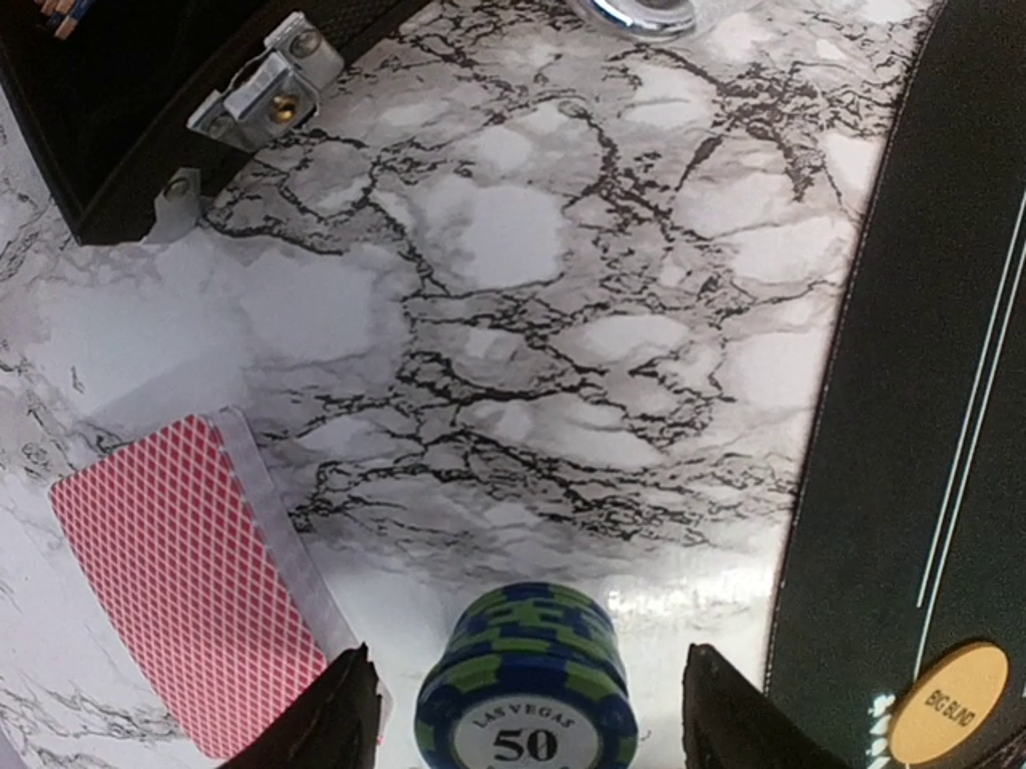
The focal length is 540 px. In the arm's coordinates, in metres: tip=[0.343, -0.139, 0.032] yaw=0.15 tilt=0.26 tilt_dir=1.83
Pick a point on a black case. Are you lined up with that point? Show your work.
Black case: pixel (105, 100)
Going straight down, the gripper lands at: (528, 676)
Offset right in the image ≈ -0.078 m
Offset up in the image ≈ 0.114 m
Image right, in the arm's axes = (cos(yaw), sin(yaw)) = (cos(0.15), sin(0.15)) = (0.989, 0.149)
Image up, in the arm's axes = (-sin(yaw), cos(yaw)) = (-0.149, 0.989)
Move = offset right × image right + offset up × image up = -0.078 × (0.989, 0.149) + 0.114 × (-0.149, 0.989) = (-0.094, 0.101) m
Goal = tip + move = (0.343, -0.139) + (-0.094, 0.101) = (0.249, -0.038) m
Length of the move = √((-0.094)² + 0.101²) = 0.138 m
Lined up (within 0.02 m)? 0.138 ≥ 0.02, so no
